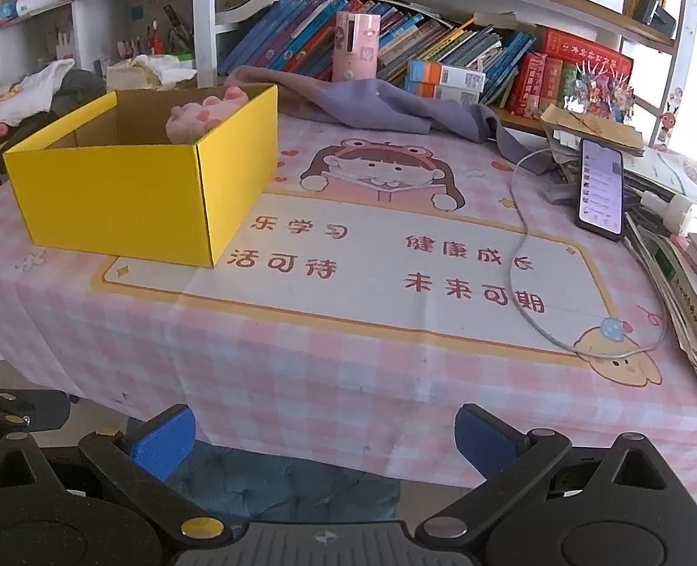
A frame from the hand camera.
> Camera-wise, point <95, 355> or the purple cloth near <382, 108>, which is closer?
Point <95, 355> is nearer the lens.
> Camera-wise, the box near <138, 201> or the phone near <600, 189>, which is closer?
The box is nearer the lens.
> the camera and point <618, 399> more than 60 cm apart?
nope
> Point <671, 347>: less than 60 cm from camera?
yep
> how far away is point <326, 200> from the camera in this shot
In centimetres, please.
Somewhere near 46.2 cm.
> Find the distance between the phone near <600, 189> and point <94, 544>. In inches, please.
Close to 24.4 in.
